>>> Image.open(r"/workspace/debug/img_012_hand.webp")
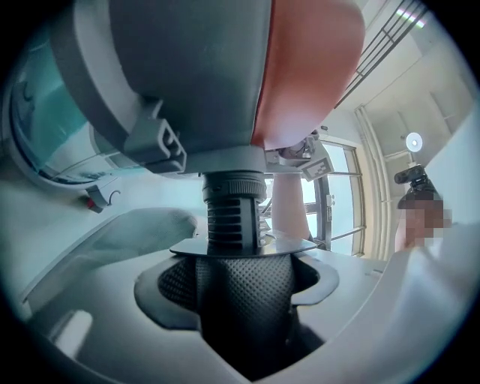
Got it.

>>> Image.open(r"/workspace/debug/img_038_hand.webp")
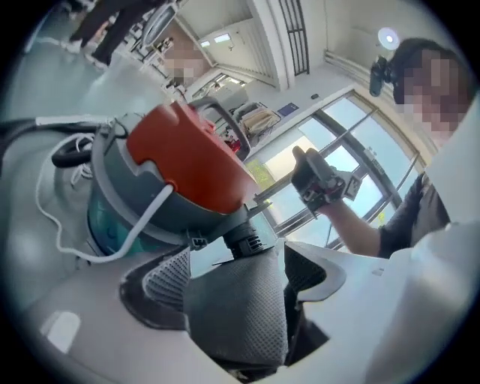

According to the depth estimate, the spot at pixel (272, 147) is 252 cm from the camera.
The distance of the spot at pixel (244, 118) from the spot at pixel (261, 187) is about 147 cm.
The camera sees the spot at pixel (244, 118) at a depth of 197 cm.
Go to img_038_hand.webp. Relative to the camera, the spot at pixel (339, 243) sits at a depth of 155 cm.
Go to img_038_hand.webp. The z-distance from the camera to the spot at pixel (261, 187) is 243 cm.
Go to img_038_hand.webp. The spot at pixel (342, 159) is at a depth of 181 cm.
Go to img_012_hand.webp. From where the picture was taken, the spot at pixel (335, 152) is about 263 cm away.
